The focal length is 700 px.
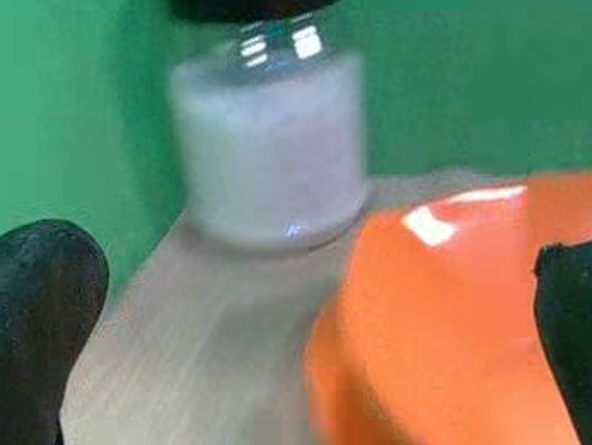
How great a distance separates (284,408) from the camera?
28.2 cm

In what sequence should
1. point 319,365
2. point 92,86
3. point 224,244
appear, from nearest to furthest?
point 319,365 → point 92,86 → point 224,244

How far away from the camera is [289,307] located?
1.108 feet

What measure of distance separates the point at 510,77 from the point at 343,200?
124 millimetres

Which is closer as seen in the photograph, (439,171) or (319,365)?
(319,365)

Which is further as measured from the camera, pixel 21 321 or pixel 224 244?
pixel 224 244

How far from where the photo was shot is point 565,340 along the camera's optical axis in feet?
0.303

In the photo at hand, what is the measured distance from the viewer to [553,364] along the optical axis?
0.318ft

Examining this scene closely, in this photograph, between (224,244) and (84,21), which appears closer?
(84,21)

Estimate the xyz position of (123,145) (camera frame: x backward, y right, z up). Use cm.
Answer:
(-35.7, -9.0, 4.0)

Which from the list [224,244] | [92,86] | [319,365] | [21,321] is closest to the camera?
[21,321]

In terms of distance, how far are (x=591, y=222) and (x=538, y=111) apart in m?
0.130

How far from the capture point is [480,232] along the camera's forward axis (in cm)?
30.1

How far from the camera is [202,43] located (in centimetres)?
33.9

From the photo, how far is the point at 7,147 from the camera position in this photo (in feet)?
0.923

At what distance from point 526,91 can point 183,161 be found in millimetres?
203

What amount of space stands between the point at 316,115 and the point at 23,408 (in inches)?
11.46

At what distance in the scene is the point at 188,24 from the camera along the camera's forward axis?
1.105 feet

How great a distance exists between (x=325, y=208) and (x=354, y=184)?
0.078ft

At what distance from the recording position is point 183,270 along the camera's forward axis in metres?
0.369

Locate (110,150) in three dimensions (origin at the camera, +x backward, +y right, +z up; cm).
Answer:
(-34.6, -9.4, 3.6)

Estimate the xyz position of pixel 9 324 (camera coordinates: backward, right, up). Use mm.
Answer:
(-69, -29, -10)

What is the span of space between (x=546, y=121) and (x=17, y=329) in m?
0.394
